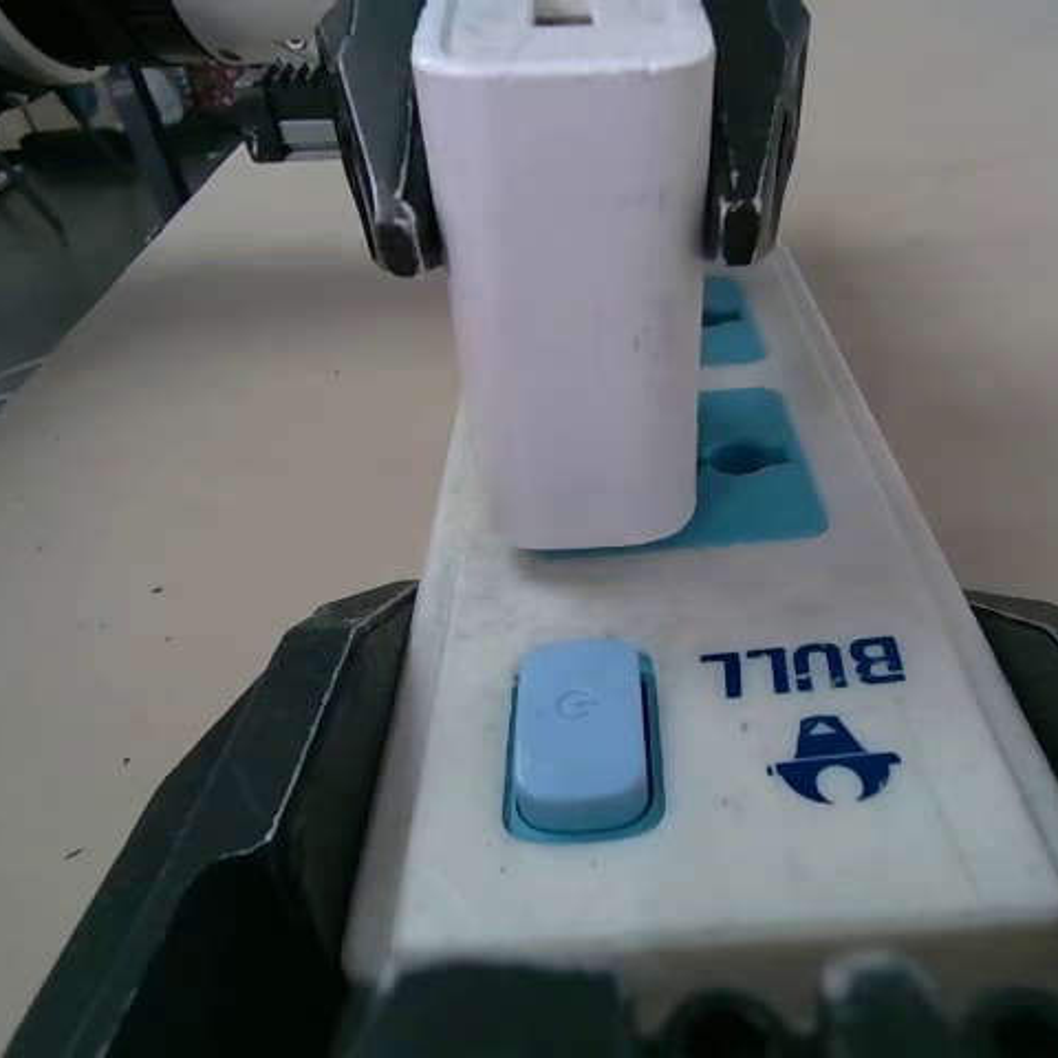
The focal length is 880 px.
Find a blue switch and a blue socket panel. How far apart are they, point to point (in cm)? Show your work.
Blue switch: pixel (578, 737), depth ≈ 7.1 cm
Blue socket panel: pixel (752, 468), depth ≈ 10.7 cm
Offset in the image plane ≈ 3.1 cm
Depth offset = 10.7 - 7.1 = 3.6 cm
Straight-line distance = √(offset in the image plane² + depth offset²) = √(3.1² + 3.6²) = 4.8 cm
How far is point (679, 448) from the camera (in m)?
0.084
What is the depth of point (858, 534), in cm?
9.1
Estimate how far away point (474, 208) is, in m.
0.072
